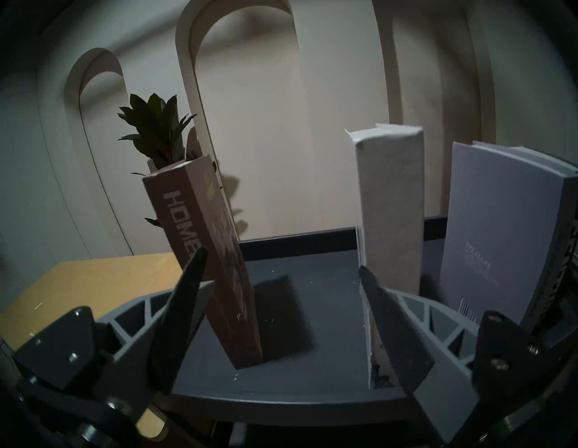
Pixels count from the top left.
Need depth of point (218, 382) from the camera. 10.7 inches.
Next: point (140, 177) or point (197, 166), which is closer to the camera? That's point (197, 166).
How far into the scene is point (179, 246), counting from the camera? Somewhere near 8.1 inches.
